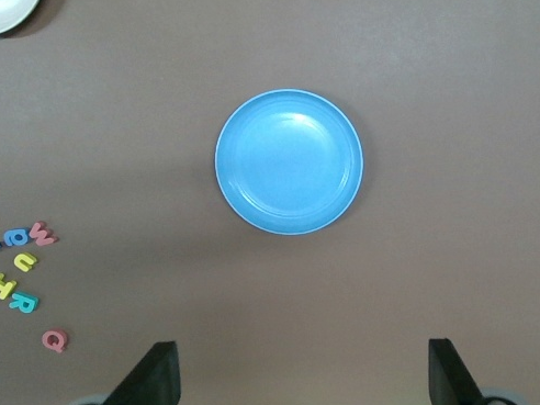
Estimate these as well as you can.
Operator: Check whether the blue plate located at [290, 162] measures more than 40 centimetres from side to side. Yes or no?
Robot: no
